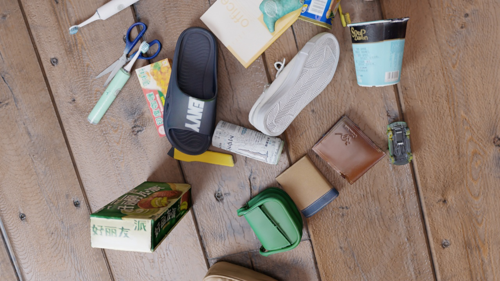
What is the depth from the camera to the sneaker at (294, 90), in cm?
72.8
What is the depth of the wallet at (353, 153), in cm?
75.3
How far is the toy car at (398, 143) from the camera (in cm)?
73.5
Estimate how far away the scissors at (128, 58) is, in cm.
78.5
